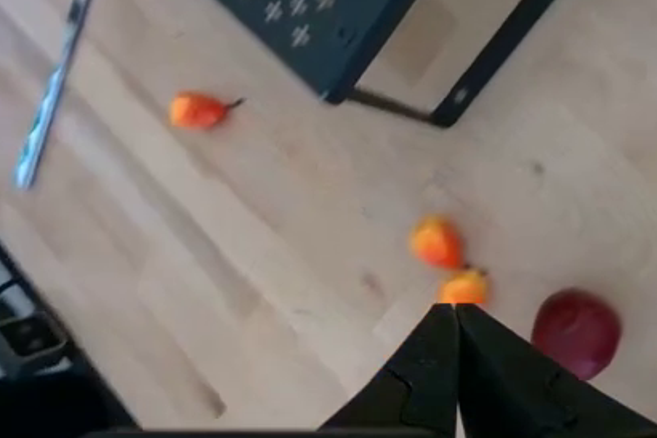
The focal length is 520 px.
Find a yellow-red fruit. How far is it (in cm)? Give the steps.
Position in the image: (436, 243)
Endpoints: (411, 242), (462, 242)
Apparent size = 462 − 411 = 51 px
True size ≈ 3.0 cm
Depth = focal length × true size / apparent size = 520 × 3.0 / 51 = 30.6 cm
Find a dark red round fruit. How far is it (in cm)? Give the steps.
Position in the image: (576, 336)
Endpoints: (542, 307), (613, 354)
Apparent size = √((613 − 542)² + (354 − 307)²) = 85 px
True size ≈ 4.1 cm
Depth = focal length × true size / apparent size = 520 × 4.1 / 85 = 25.1 cm
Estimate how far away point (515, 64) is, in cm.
29.6
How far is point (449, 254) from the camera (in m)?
0.30
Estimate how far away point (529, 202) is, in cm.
30.0
